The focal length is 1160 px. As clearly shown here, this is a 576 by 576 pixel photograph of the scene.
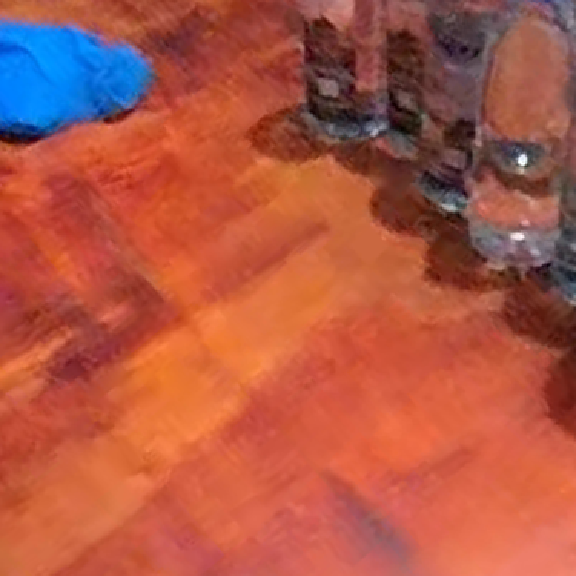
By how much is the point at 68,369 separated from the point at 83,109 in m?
0.23

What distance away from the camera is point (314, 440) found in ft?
1.83

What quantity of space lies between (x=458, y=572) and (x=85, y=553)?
0.550 feet

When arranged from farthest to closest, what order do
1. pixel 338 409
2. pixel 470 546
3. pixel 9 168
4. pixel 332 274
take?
pixel 9 168
pixel 332 274
pixel 338 409
pixel 470 546

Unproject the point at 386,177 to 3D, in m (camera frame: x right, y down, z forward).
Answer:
(0.060, -0.068, 0.703)

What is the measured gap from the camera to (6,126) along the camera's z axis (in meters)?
0.76

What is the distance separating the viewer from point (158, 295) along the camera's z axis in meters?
0.64

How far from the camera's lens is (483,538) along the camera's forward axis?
1.672 feet

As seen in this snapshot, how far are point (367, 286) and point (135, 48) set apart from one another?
0.935 ft

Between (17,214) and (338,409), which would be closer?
(338,409)

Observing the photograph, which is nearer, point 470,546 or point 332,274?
point 470,546

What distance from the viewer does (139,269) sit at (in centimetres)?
65.4

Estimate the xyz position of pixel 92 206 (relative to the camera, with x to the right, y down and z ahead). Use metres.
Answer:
(-0.116, -0.049, 0.695)

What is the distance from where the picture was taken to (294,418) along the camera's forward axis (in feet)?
1.86

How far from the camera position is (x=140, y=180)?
2.349 feet

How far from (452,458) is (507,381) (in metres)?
0.06

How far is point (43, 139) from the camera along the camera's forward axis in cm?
74.5

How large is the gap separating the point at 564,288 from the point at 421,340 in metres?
0.09

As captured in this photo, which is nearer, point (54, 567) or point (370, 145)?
point (54, 567)

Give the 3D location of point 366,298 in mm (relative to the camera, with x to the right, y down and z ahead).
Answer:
(42, 6, 622)

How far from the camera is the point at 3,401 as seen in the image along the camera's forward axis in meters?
0.59

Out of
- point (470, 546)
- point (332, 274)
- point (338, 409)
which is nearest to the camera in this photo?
point (470, 546)

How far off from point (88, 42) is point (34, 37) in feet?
0.12
